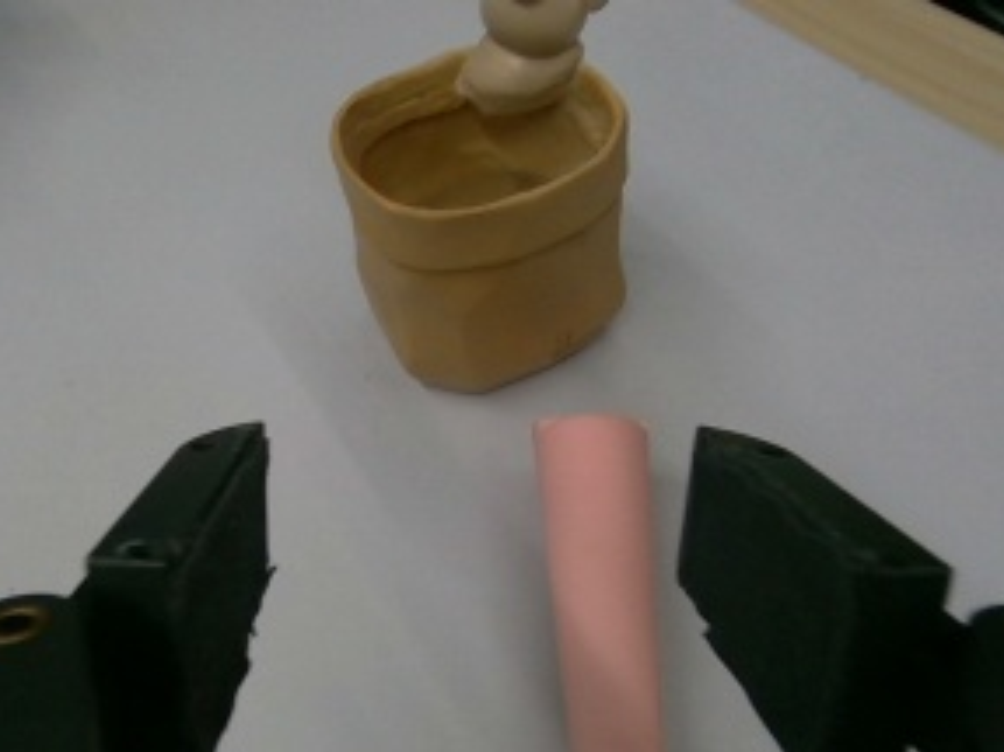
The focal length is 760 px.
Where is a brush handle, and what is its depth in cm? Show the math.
Location: (603, 578)
Edge pixels: (558, 632), (655, 624)
Size in the image = √((655 − 558)² + (632 − 624)²) = 97 px
Actual size ≈ 2.2 cm
Distance from the camera = focal length × actual size / size in the image = 760 × 2.2 / 97 = 17.2 cm
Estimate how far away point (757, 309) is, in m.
0.25
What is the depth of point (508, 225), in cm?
18.7
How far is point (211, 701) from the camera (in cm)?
7.6
